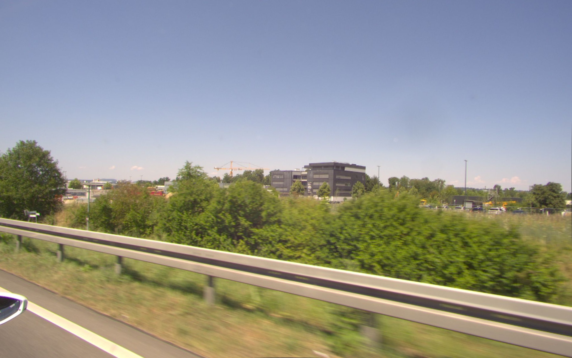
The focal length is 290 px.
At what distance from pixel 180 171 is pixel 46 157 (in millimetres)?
23544

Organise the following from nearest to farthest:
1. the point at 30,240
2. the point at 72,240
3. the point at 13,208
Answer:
the point at 72,240 < the point at 30,240 < the point at 13,208

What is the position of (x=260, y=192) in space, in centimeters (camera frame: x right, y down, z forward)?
(-147, 44, 1655)

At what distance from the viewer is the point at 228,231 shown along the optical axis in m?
17.3

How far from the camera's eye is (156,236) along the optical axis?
22.4 metres

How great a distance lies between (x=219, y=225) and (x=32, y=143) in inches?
1048

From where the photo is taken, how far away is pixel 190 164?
67.3 feet

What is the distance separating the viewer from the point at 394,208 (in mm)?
13115

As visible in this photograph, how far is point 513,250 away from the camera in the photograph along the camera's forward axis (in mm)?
10309

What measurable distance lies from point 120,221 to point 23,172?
51.1 ft

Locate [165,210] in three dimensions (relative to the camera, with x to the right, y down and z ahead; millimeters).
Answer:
(-8546, 1789, 20671)

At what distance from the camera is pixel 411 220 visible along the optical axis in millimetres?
12825

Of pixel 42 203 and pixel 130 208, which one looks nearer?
pixel 130 208

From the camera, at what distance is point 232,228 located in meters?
16.8

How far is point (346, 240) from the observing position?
13.5m

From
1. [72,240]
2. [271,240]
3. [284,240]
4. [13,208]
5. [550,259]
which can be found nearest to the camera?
[72,240]

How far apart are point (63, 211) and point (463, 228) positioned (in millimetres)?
35954

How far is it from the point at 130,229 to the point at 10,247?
18.7m

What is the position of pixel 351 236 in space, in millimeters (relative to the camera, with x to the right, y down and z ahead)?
(2994, 2287, 13366)

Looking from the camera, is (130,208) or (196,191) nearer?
(196,191)

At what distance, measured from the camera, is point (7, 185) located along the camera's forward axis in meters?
30.4

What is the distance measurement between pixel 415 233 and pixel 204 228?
43.3ft

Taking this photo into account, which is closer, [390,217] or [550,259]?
[550,259]
